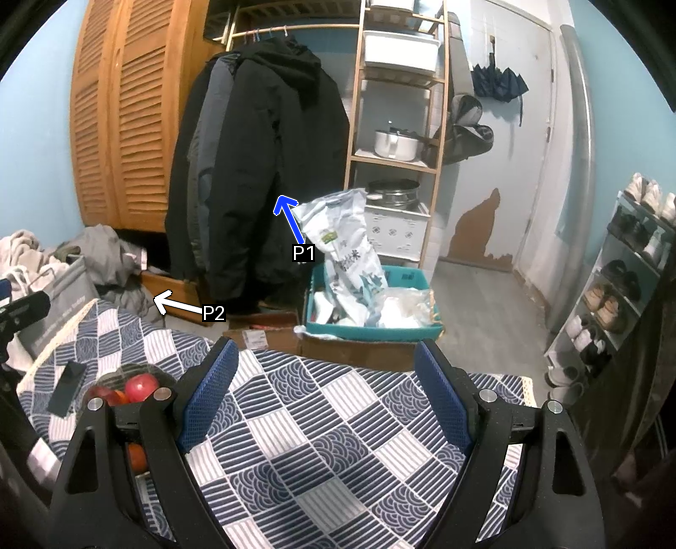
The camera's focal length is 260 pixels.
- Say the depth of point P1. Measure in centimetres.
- About 64.9 centimetres
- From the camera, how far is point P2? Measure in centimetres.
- About 97.5 centimetres
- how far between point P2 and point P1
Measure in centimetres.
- About 77.9 centimetres
